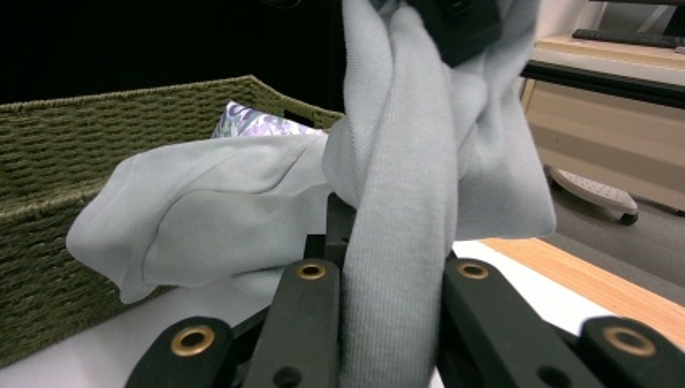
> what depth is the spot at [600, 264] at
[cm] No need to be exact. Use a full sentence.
Looking through the camera, the spot at [600, 264] is about 133 centimeters away.
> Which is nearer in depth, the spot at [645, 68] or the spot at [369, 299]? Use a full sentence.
When the spot at [645, 68] and the spot at [369, 299] are compared by distance to the camera, the closer is the spot at [369, 299].
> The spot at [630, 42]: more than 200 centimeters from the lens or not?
No
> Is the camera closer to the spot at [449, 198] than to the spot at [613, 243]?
Yes
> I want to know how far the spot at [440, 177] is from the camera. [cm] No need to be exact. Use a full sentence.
The z-distance from the camera to the spot at [440, 177] is 8 centimeters.
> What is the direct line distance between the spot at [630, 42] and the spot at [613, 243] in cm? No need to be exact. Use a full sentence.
Taking depth into account, the spot at [630, 42] and the spot at [613, 243] are 78 centimeters apart.
